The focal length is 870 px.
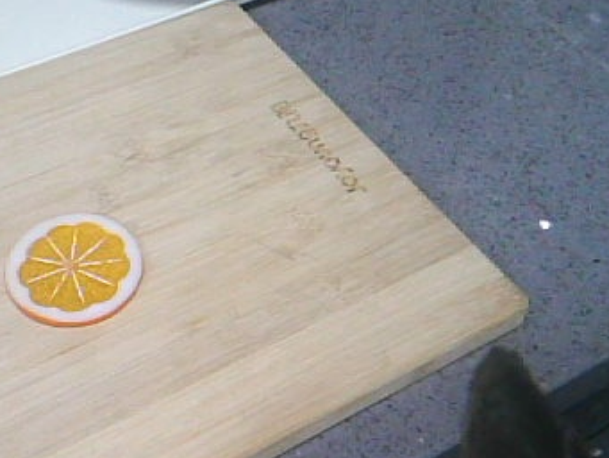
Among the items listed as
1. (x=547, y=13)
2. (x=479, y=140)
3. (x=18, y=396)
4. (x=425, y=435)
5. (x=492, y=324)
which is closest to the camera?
(x=18, y=396)

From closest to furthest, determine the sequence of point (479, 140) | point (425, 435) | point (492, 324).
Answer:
point (425, 435) → point (492, 324) → point (479, 140)

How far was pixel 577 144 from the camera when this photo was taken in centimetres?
45.6

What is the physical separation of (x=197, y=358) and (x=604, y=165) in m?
0.23

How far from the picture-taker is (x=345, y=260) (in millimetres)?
378

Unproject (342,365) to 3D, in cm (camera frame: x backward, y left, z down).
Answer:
(-34.5, -1.5, 5.3)

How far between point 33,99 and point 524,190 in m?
0.24

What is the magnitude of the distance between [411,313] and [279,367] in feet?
0.20

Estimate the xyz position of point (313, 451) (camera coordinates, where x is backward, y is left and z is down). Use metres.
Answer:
(-0.336, -0.003, 0.085)

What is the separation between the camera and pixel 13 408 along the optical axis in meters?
0.32

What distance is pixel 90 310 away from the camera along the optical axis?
0.34m

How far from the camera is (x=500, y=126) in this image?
18.14 inches

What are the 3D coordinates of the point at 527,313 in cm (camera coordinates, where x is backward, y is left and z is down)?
(-38.5, -9.4, 3.6)

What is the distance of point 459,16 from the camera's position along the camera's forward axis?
51.8cm

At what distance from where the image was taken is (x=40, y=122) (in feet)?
1.36

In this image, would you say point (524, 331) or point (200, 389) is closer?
point (200, 389)

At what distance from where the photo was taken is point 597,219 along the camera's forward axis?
0.42 meters

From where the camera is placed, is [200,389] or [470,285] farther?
[470,285]

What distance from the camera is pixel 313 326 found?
35.5 cm

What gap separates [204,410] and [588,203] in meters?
0.21

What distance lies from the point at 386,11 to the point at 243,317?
24.0cm

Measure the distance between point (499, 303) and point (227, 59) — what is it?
18.7cm

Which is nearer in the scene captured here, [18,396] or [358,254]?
[18,396]
